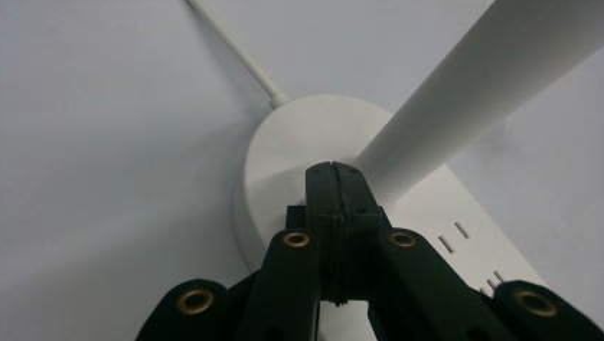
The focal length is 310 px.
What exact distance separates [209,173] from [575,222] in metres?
0.244

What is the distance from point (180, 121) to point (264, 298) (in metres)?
0.118

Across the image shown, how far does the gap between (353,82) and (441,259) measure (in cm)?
16.4

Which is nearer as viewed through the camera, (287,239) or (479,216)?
(287,239)

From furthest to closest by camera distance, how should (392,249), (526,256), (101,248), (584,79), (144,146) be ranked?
(584,79) → (526,256) → (144,146) → (101,248) → (392,249)

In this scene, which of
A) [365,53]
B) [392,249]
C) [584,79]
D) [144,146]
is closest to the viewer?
[392,249]

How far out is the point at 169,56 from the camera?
167mm

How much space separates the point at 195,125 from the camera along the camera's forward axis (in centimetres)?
15.2

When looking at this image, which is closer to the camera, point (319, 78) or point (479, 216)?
point (479, 216)

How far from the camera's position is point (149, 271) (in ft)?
0.378

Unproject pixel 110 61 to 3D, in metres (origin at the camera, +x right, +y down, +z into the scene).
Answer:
(-0.095, -0.054, 0.154)

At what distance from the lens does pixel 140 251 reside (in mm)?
117

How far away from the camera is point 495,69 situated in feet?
0.222

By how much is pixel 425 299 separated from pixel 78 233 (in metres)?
0.119

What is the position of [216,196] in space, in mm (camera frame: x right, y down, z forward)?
(-37, 11, 137)

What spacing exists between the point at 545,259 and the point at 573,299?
0.079 ft

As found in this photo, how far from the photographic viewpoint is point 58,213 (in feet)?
0.376

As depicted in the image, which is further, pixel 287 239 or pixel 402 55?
pixel 402 55

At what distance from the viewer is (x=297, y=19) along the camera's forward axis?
223 millimetres

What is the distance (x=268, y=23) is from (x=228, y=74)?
0.198 ft

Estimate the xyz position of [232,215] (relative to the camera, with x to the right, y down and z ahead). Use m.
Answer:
(-0.029, 0.019, 0.132)

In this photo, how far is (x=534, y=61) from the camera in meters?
0.063

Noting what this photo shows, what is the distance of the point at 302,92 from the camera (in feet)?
0.618
